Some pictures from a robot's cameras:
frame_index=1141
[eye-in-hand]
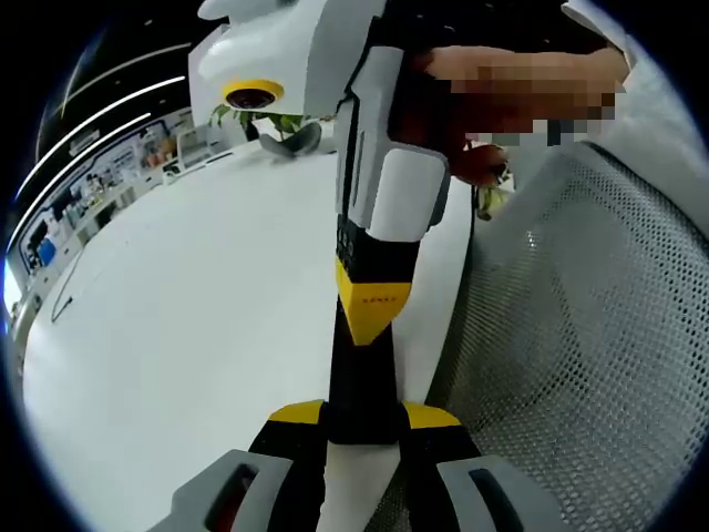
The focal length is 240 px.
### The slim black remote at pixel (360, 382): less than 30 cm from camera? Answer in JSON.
{"estimate": true}

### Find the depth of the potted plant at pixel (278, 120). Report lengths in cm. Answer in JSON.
{"estimate_cm": 49.1}

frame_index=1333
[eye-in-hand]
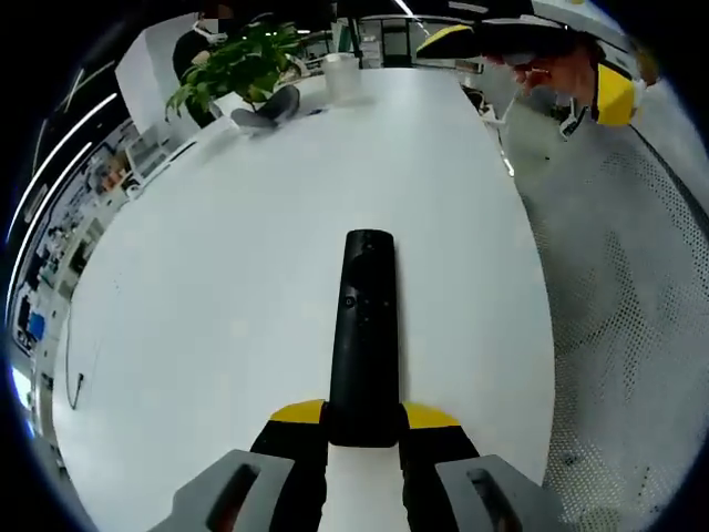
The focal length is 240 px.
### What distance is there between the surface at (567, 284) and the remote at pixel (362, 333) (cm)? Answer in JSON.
{"estimate_cm": 18.2}

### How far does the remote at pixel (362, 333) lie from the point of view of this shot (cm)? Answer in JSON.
{"estimate_cm": 12.2}

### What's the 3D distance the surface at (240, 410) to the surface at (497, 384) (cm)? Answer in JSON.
{"estimate_cm": 17.5}

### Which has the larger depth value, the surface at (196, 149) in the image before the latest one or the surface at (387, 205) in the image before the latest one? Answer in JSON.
{"estimate": "surface at (196, 149) in the image before the latest one"}

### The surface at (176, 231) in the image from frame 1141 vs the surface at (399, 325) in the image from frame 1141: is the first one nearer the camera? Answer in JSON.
{"estimate": false}

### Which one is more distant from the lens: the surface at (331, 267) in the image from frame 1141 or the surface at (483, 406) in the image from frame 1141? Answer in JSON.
{"estimate": "surface at (331, 267) in the image from frame 1141"}

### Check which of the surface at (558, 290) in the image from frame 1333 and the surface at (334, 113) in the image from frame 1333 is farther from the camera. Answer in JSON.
{"estimate": "surface at (334, 113) in the image from frame 1333"}

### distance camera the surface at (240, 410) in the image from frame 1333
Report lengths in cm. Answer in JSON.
{"estimate_cm": 13.1}

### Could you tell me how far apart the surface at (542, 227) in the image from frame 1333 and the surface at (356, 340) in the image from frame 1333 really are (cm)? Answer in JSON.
{"estimate_cm": 21.4}

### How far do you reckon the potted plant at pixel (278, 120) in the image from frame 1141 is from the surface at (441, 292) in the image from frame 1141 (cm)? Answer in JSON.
{"estimate_cm": 62.9}

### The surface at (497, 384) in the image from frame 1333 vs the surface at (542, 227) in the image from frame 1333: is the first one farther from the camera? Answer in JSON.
{"estimate": false}

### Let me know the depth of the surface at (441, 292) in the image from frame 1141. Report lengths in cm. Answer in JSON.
{"estimate_cm": 18.8}

